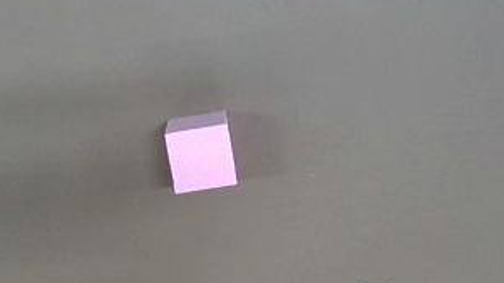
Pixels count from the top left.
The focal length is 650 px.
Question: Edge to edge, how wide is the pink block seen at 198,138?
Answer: Approximately 6.0 centimeters

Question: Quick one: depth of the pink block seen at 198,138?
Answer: Approximately 60.9 centimeters

